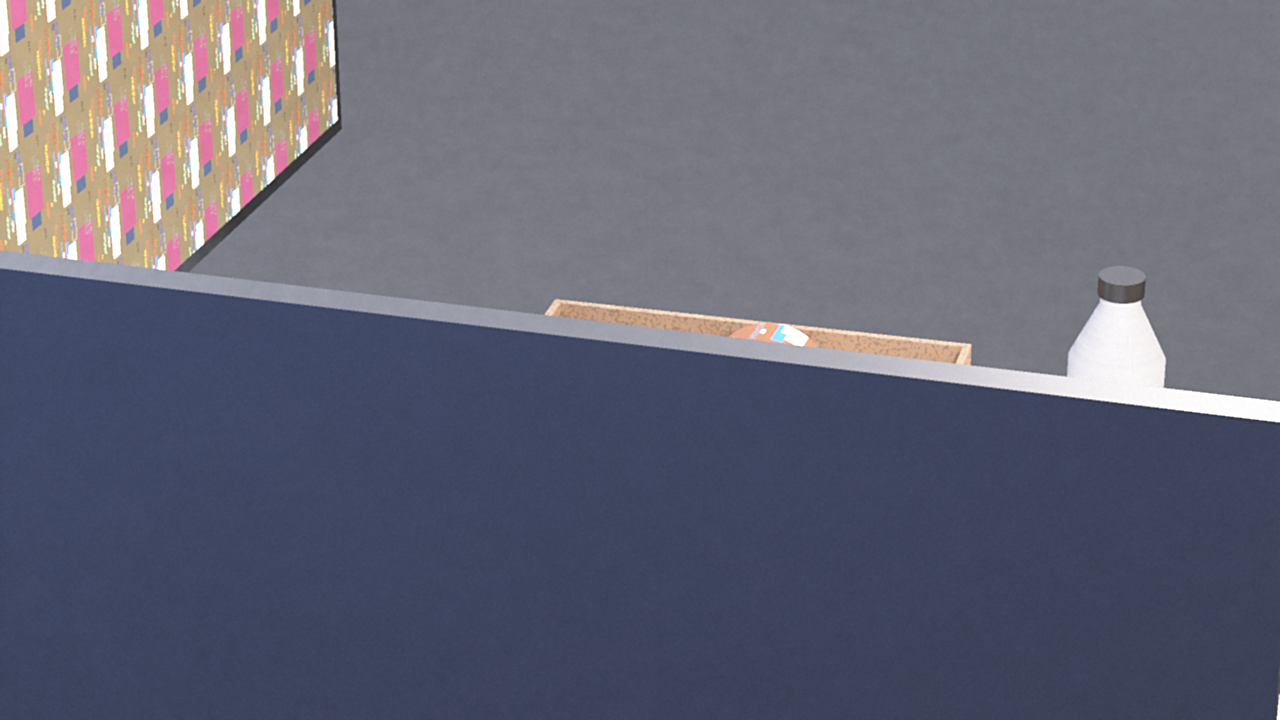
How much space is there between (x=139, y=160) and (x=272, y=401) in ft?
1.938

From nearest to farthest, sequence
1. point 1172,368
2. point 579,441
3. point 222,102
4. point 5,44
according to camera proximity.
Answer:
point 579,441, point 5,44, point 222,102, point 1172,368

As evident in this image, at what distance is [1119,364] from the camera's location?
6.950 ft

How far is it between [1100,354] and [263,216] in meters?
3.074

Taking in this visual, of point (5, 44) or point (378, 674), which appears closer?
point (378, 674)

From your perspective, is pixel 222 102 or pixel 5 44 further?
pixel 222 102

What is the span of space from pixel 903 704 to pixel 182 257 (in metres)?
0.833

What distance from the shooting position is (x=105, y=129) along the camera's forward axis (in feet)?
7.003

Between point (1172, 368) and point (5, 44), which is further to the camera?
point (1172, 368)

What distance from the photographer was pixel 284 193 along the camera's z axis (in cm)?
514.4

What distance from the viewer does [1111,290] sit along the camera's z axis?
2.112 meters

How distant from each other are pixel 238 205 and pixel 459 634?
29.88 inches

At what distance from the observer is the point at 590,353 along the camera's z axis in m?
1.577

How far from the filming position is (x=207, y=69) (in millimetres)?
2275

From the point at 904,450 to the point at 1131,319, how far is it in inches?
23.70

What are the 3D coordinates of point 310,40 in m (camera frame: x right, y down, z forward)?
(-0.243, -0.235, 2.445)

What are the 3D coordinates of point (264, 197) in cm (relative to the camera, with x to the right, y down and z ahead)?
(-27.2, -11.8, 240.1)

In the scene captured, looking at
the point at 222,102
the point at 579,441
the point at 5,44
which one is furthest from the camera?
the point at 222,102

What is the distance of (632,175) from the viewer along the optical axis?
17.077 feet

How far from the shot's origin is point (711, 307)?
4.759 m

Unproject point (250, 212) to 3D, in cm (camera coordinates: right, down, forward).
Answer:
(-27.9, -10.6, 238.0)

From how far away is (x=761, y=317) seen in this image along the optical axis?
15.512ft

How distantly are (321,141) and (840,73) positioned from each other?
10.446ft
